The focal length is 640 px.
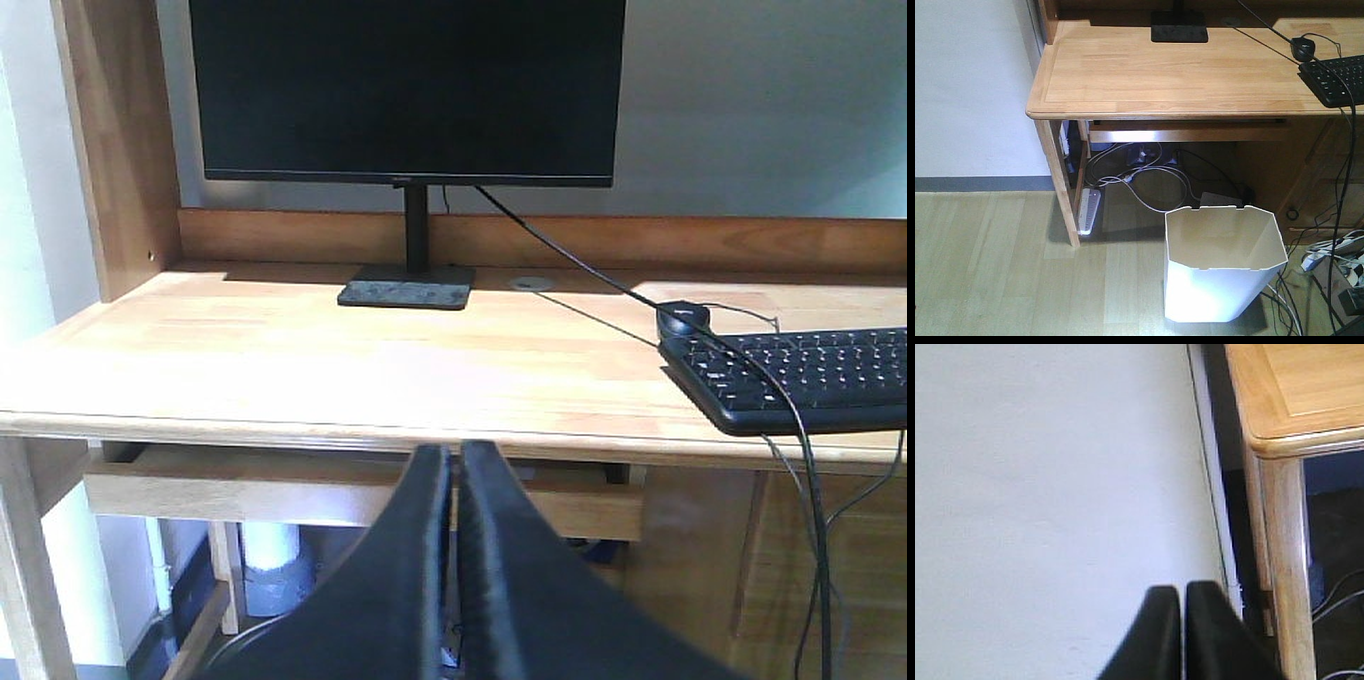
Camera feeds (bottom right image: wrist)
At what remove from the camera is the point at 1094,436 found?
917 millimetres

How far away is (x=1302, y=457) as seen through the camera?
1.907ft

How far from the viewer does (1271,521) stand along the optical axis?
0.646 meters

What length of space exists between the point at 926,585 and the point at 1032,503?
0.248 m

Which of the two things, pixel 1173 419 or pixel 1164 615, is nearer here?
pixel 1164 615

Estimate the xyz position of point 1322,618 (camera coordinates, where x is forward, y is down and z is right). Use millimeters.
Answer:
(1418, 235, 406)

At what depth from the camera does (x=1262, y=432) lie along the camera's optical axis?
0.595 meters

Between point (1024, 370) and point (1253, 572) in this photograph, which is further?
point (1253, 572)

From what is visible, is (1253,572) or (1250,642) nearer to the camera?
(1250,642)

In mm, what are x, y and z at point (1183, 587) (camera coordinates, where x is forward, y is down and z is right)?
(1061, 124, 73)

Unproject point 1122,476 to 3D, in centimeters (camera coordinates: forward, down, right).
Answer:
(95.1, -5.3, -2.5)

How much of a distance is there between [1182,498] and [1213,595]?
0.861 metres

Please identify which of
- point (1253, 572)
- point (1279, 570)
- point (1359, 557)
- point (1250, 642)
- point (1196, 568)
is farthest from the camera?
point (1359, 557)

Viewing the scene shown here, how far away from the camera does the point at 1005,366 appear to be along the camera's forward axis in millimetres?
863

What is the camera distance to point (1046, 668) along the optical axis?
46.68 inches

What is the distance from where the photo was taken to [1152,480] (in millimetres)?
953

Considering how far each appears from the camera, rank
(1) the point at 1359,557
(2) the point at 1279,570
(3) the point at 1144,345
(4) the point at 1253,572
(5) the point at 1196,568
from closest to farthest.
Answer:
(2) the point at 1279,570
(3) the point at 1144,345
(5) the point at 1196,568
(4) the point at 1253,572
(1) the point at 1359,557

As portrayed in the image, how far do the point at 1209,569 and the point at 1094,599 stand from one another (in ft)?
0.657

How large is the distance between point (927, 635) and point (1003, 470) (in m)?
0.372

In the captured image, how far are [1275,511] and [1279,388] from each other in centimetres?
13.3

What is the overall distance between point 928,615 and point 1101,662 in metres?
0.306

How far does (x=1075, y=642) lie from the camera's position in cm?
114.6

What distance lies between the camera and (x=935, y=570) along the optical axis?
1068 millimetres
